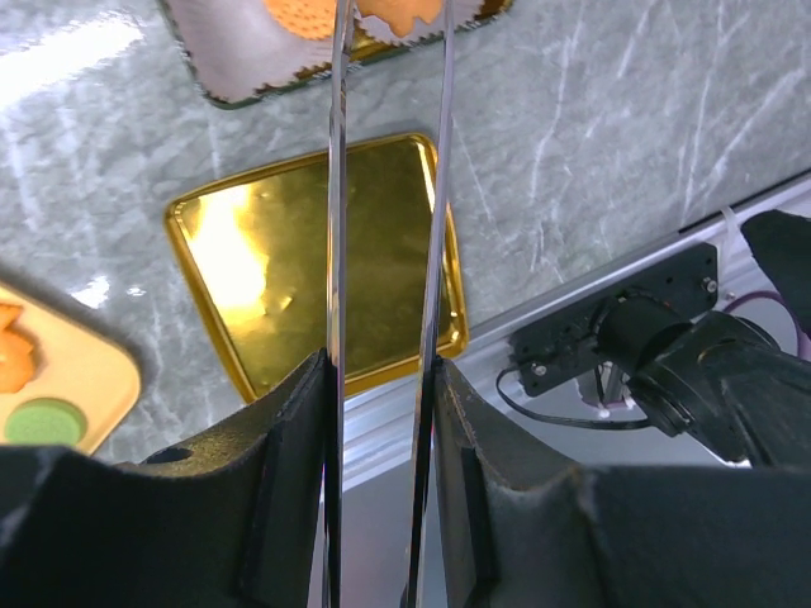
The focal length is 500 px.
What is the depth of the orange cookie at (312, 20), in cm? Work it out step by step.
True span: about 3.1 cm
Opposite edges: (276, 20), (333, 20)
Apparent span = 333 - 276 = 57 px
Distance = focal length * true span / apparent span = 500 * 3.1 / 57 = 27.2 cm
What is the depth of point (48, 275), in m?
0.300
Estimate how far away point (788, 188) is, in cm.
42.8
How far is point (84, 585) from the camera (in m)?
0.039
